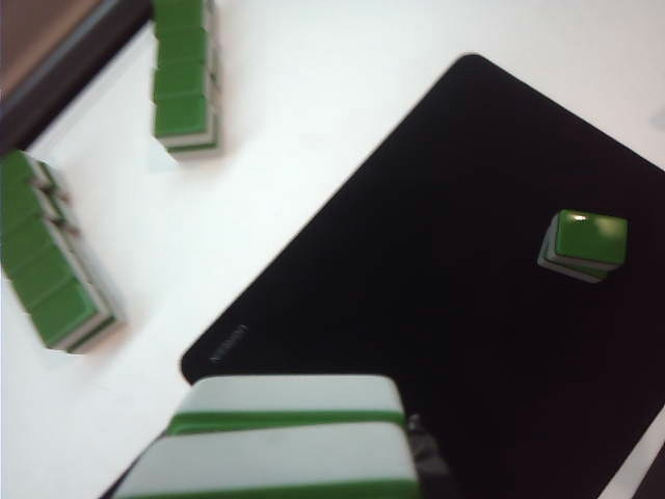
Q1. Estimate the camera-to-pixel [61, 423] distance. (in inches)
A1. roughly 14.4in

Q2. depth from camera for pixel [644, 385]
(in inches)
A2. roughly 13.0in

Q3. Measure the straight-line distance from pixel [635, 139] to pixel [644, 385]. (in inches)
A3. roughly 7.6in

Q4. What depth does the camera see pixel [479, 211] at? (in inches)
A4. roughly 14.9in

